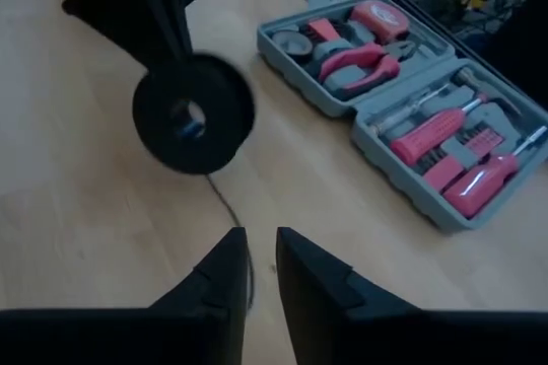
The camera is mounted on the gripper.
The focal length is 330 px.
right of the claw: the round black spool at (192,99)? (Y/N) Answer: N
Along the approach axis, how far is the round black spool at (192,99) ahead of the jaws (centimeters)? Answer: 9.6 cm
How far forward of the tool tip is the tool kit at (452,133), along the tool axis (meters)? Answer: 0.193 m
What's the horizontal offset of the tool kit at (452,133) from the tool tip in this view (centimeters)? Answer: right: 18.6 cm
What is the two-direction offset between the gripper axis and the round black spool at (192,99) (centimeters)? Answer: left: 3.3 cm, then up: 3.5 cm
